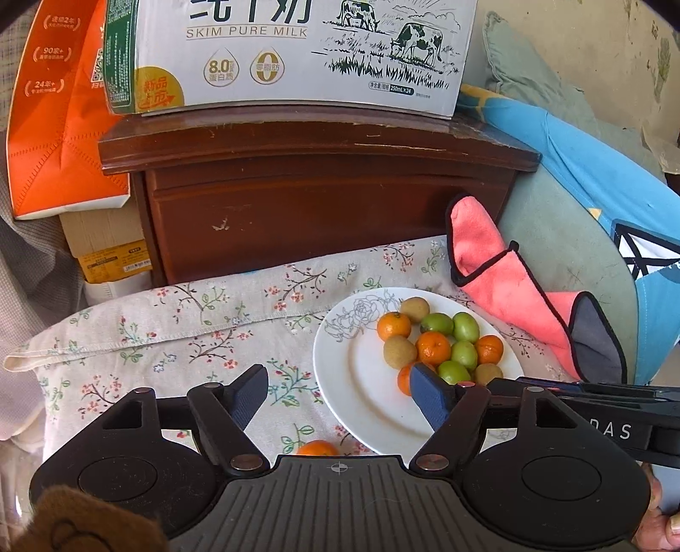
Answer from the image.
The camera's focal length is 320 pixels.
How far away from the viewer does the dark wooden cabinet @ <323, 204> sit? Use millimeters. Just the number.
292

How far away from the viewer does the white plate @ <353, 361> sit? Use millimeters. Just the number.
267

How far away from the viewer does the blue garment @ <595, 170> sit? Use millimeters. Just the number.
269

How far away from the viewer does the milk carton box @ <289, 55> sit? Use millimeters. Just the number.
221

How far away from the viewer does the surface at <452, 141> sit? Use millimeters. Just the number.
275

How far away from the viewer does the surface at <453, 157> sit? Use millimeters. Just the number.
289

